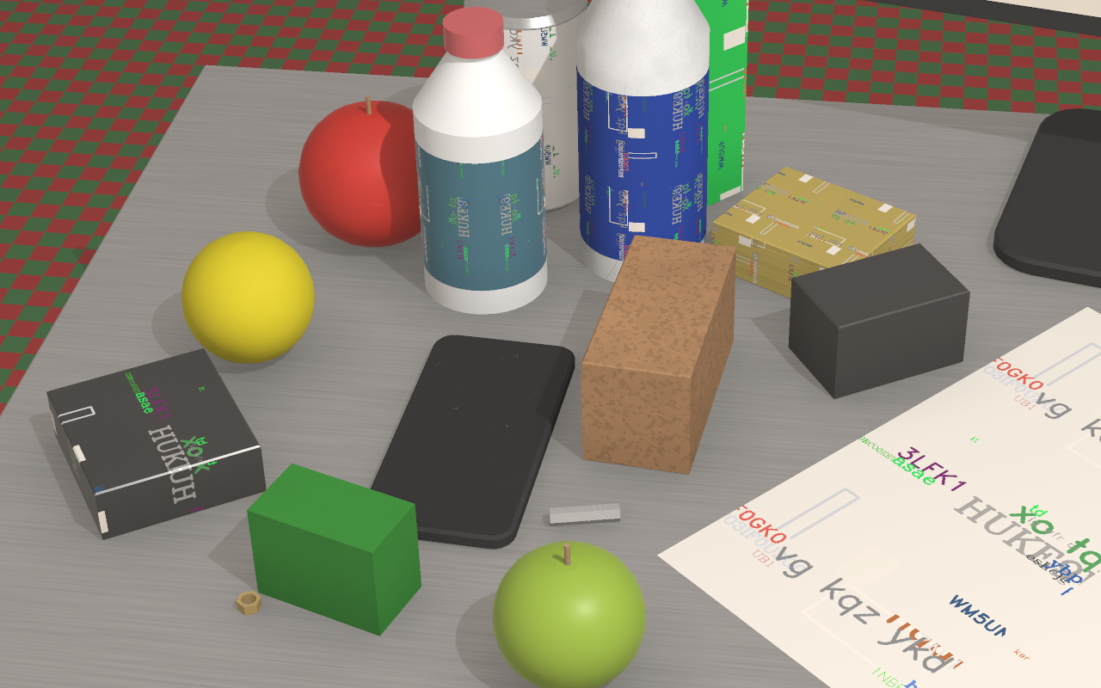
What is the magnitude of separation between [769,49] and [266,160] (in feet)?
6.930

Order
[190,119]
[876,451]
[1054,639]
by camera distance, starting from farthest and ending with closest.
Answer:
[190,119] → [876,451] → [1054,639]

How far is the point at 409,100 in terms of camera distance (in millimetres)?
1353

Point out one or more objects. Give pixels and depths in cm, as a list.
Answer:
- nut (249, 598): 99.3 cm
- block (335, 548): 95.6 cm

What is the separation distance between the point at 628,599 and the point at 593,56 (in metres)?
0.319

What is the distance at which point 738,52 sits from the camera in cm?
120.3

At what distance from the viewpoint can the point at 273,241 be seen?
3.662 feet

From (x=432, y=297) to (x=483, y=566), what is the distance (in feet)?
0.707

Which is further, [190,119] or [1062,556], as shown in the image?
[190,119]

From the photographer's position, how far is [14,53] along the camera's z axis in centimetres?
337.7

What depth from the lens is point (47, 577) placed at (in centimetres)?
101.1

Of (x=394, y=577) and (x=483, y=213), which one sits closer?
(x=394, y=577)

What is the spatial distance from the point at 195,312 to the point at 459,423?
0.473 ft

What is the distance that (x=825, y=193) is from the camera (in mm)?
1200

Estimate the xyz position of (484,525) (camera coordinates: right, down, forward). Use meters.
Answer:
(-0.030, 0.083, 1.020)

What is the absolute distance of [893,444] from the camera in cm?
107.3

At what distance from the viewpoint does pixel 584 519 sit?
1.027 metres

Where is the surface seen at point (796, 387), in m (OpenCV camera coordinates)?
(0.122, 0.022, 1.111)
